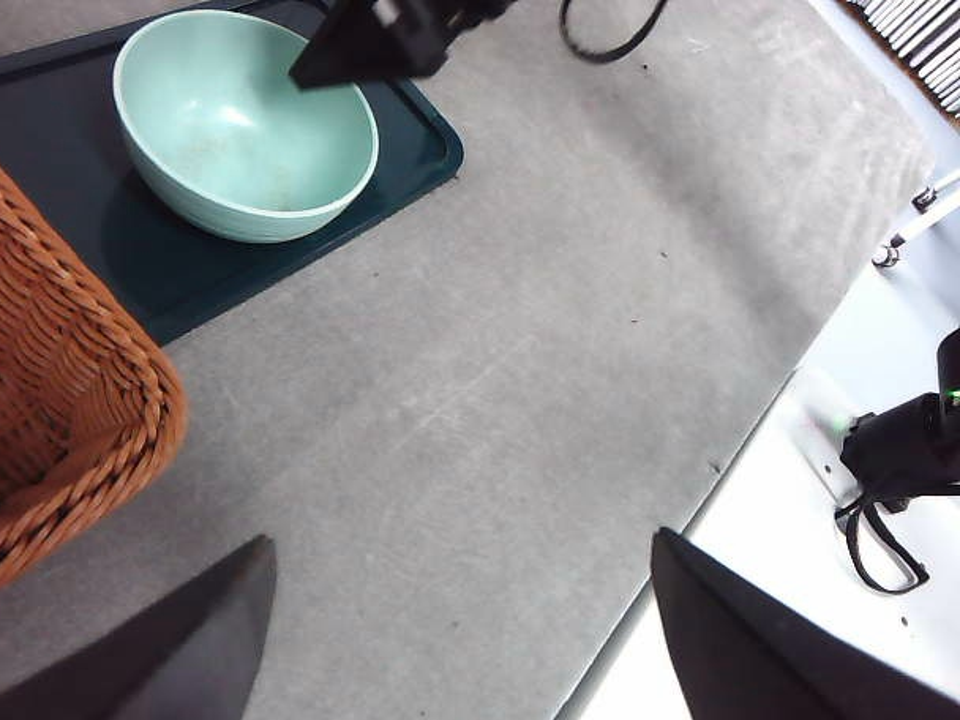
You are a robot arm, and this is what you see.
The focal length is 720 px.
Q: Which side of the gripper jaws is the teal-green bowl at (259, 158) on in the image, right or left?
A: left
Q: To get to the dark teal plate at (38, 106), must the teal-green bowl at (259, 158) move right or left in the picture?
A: left
